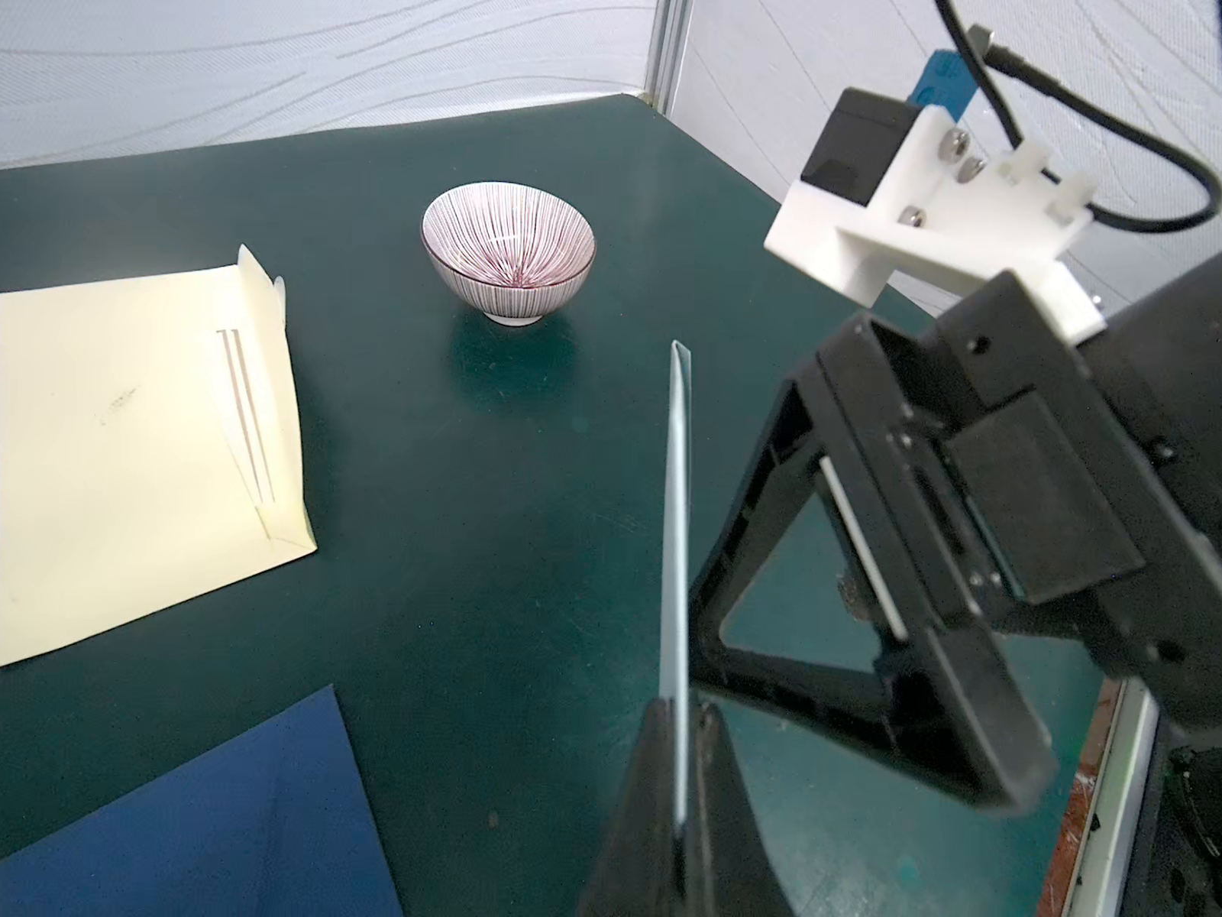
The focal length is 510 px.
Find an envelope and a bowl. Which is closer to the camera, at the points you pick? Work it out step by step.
Envelope: at (147, 396), depth ≈ 27.7 cm
Bowl: at (508, 240), depth ≈ 38.6 cm
Depths: 27.7 < 38.6
Answer: envelope
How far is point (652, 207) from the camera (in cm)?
51.9
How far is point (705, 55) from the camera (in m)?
0.639
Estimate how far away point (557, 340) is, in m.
0.378
